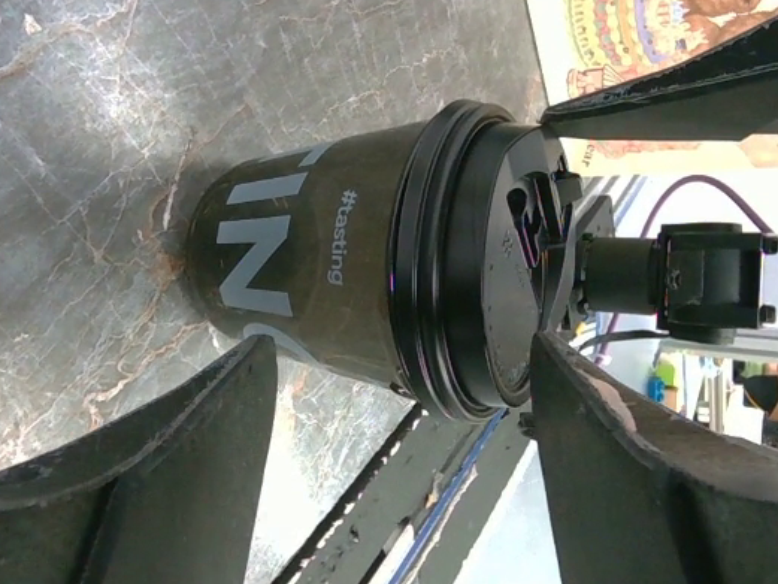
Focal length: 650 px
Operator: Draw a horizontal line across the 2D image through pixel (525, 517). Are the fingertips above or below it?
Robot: Above
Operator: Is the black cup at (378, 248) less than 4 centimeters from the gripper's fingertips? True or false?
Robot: True
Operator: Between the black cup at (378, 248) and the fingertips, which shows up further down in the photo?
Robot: The fingertips
